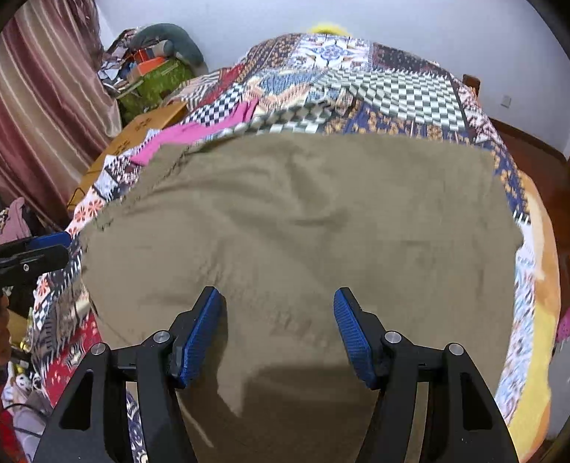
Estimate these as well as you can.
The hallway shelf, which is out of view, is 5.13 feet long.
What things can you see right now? I can see an olive-coloured piece of clothing on a colourful patchwork-patterned cloth, black and blue gripper fingers, a curtain at the upper left, and some items piled in the background.
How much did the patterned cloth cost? I can't tell from the photo.
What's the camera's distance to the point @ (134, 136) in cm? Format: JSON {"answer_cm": 62.5}
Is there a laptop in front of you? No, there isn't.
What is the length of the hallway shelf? 5.13 feet.
